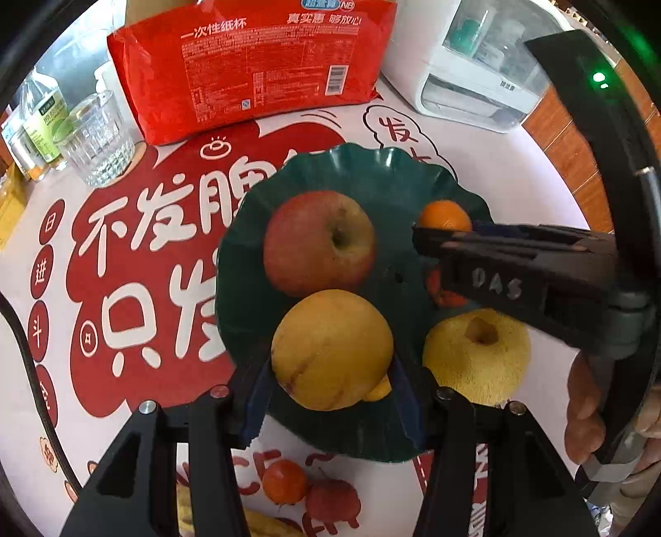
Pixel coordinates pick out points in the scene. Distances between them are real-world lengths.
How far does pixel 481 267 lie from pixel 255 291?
0.123 meters

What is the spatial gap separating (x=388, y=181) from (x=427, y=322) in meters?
0.120

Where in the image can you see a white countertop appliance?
[475, 70]

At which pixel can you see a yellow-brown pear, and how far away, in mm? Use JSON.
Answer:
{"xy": [331, 351], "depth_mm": 85}

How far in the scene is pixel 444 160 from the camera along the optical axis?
251mm

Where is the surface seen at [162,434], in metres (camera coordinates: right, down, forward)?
(-0.052, 0.048, 0.055)

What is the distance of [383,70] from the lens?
277mm

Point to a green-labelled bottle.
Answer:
(46, 120)

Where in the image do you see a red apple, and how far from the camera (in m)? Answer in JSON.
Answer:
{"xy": [318, 244], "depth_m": 0.124}

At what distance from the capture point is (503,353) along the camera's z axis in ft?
0.351

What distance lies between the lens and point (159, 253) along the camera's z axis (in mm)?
168

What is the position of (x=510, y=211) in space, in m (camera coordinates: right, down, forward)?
(0.221, -0.084, 0.244)

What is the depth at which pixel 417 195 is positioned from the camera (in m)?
0.203

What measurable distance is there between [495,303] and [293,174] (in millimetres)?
162

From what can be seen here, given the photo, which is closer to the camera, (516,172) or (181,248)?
(181,248)

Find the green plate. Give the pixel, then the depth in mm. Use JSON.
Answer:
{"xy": [372, 186], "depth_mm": 199}

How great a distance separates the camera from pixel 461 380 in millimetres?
113

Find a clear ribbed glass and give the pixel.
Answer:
(97, 141)

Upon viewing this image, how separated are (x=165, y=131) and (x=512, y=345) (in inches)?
13.00

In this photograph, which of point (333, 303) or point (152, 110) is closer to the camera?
point (333, 303)

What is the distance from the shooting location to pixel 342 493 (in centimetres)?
10.9

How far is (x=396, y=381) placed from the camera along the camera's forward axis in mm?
92

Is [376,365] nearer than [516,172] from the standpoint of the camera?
Yes
